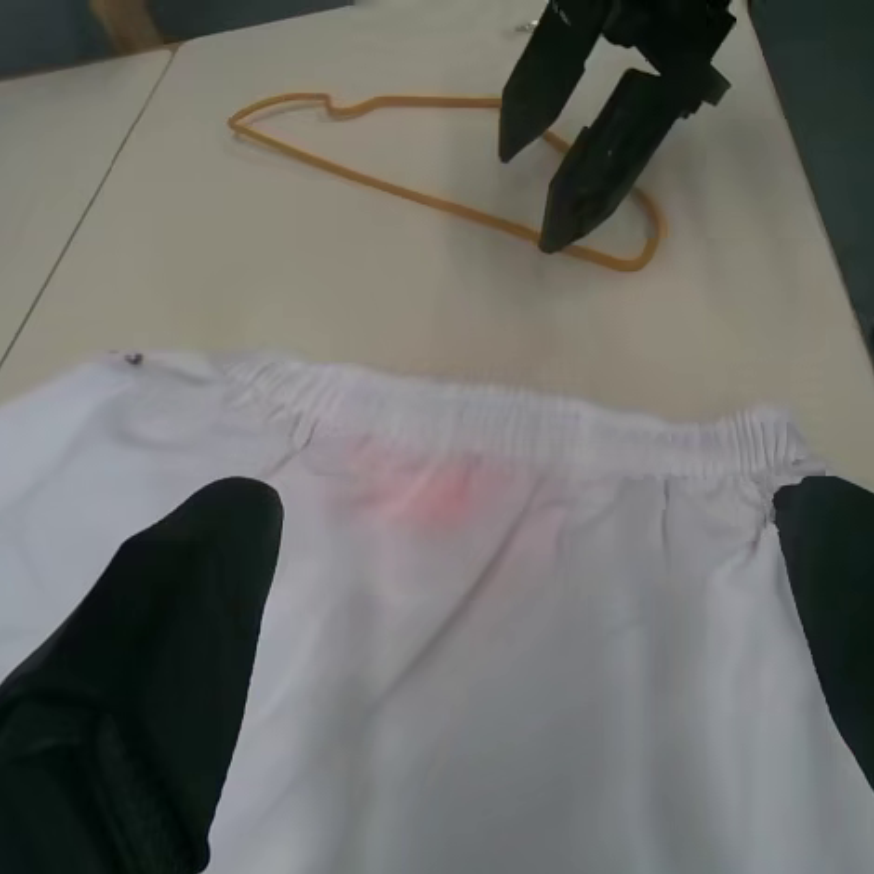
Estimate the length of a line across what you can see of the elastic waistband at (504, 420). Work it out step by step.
Physical size ≈ 20.1 cm
Edges: (243, 393), (807, 452)
Size in pixels = √((807 − 243)² + (452 − 393)²) = 567 px
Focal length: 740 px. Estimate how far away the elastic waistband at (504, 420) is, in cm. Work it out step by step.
Depth = focal length × physical size / size in pixels = 740 × 20.1 / 567 = 26.2 cm
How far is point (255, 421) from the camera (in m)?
0.27
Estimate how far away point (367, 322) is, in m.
0.31
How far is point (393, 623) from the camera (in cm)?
21.6
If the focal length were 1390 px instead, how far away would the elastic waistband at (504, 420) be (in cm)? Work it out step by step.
Depth = focal length × physical size / size in pixels = 1390 × 20.1 / 567 = 49.3 cm
